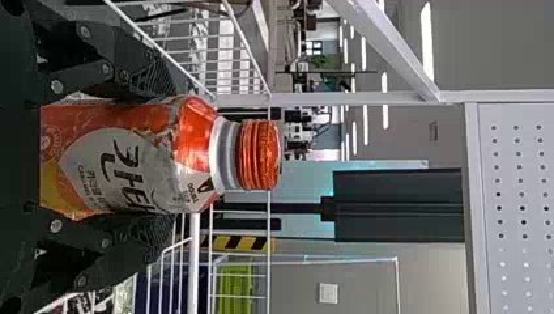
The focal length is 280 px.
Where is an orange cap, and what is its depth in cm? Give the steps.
Location: (259, 155)
Endpoints: (258, 121), (258, 189)
Span in pixels = 189 − 121 = 68 px
True span ≈ 3.4 cm
Depth = focal length × true span ÷ span in pixels = 280 × 3.4 ÷ 68 = 14.0 cm
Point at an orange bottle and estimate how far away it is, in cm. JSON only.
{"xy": [114, 157], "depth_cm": 13.1}
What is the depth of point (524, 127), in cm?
33.7
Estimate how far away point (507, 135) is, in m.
0.34
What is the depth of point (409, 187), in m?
1.28
